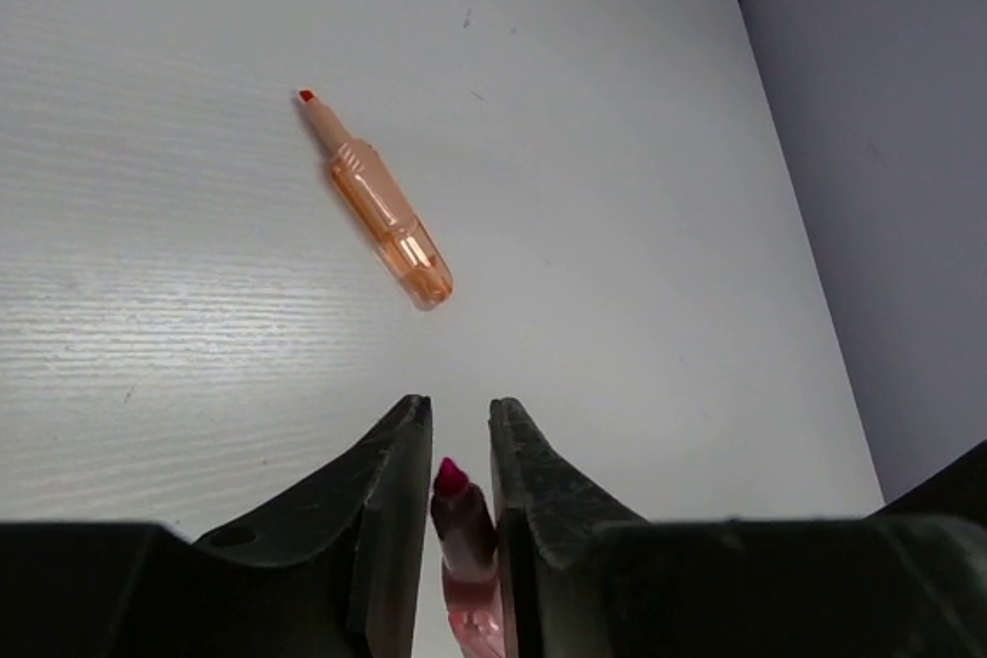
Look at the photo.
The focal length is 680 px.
How much distance separates the camera from the pink marker near [457, 508]? (Unit: cm)
about 11.8 centimetres

Along the viewing direction, how far away is the orange marker near [365, 184]? (Unit: cm)
about 31.9 centimetres

My fingers vs the orange marker near [365, 184]: how far apart, left to right? (Unit: cm)
left: 4.9 centimetres

